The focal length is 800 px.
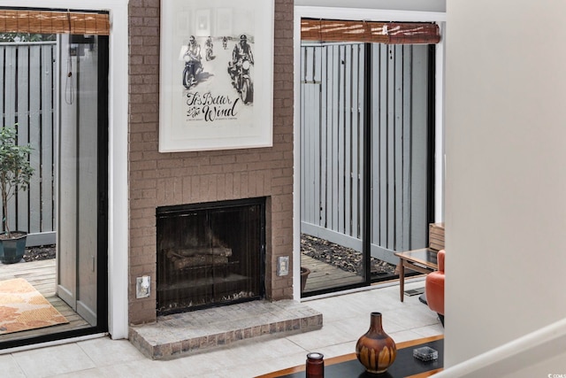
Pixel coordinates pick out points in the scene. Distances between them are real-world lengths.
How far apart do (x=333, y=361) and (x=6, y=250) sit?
2.77 meters

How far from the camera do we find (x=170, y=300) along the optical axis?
6039mm

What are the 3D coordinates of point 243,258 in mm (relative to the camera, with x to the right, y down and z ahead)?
(-312, 553, 6355)

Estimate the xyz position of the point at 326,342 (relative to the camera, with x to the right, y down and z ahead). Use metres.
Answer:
(0.32, 1.10, 5.79)

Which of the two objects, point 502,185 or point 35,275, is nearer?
point 502,185

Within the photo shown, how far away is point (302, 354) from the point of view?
5.53 metres

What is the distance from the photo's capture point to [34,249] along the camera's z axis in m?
5.72

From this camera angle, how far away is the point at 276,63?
6.17 metres

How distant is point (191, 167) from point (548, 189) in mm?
3633

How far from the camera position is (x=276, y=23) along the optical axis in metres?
6.11

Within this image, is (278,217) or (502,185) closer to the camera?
(502,185)

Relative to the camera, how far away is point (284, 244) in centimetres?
636

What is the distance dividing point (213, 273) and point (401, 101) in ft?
7.86

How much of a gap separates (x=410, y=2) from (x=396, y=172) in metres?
1.50

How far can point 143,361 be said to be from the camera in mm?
5352

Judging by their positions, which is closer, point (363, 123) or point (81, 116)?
point (81, 116)

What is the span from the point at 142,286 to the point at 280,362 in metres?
1.18

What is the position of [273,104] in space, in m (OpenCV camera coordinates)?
(-0.07, -0.66, 6.20)

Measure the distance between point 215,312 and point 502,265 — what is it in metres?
3.60

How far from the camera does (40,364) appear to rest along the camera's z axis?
5301 millimetres

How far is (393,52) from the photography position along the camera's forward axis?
23.4 feet

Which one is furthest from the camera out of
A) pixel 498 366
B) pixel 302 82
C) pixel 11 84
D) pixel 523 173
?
pixel 302 82

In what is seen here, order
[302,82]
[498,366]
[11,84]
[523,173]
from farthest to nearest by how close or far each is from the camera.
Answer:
[302,82] > [11,84] > [523,173] > [498,366]
